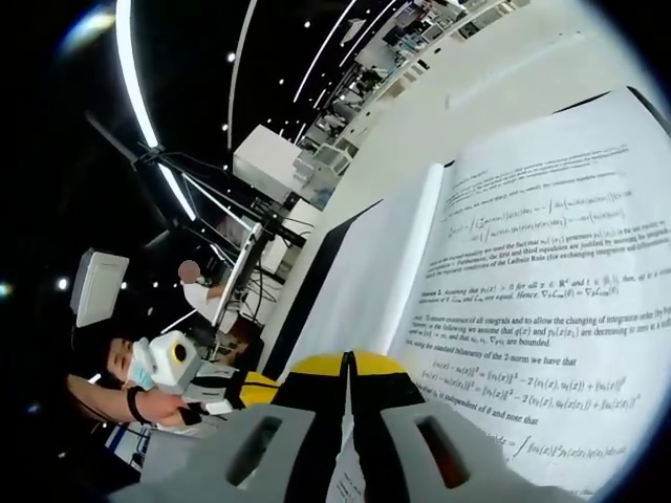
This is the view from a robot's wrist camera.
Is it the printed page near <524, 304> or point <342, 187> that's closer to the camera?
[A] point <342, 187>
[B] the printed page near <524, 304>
B
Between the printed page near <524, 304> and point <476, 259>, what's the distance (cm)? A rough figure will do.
4 cm.
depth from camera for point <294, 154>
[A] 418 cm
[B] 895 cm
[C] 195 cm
A
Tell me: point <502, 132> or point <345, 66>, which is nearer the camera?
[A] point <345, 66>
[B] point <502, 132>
B
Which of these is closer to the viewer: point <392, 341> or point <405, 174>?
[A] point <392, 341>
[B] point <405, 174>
A
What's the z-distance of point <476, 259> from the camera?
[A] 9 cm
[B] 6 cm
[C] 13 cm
A
